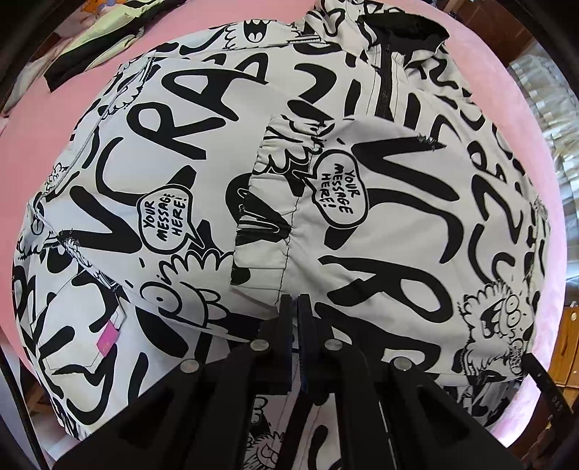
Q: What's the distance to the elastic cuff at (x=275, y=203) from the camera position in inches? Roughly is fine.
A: 5 inches
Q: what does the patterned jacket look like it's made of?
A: thin woven fabric
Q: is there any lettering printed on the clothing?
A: yes, there is
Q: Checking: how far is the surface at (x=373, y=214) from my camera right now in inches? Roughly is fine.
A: 6 inches
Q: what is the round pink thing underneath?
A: it's under the black and white jacket
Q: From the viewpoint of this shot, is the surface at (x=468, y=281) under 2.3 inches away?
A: No
